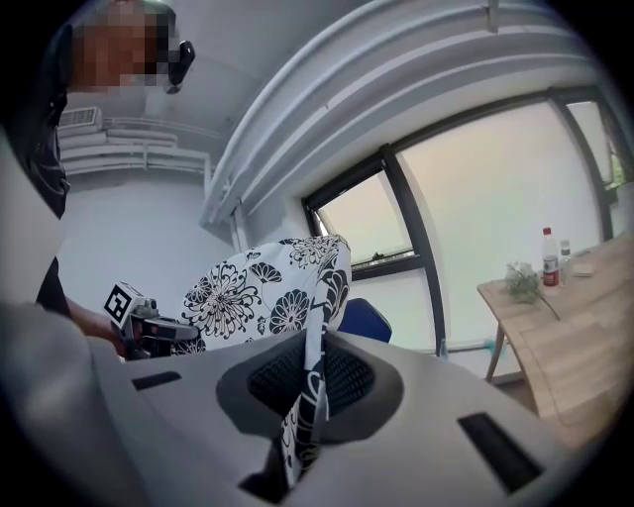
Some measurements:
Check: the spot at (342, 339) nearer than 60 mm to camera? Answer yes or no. no
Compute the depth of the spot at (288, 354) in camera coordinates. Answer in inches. 3.2 in
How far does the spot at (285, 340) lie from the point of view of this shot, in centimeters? 9.3 cm
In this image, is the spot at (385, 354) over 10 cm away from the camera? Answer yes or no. no
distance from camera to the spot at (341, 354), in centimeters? 8.1 cm
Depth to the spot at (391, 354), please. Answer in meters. 0.070 m
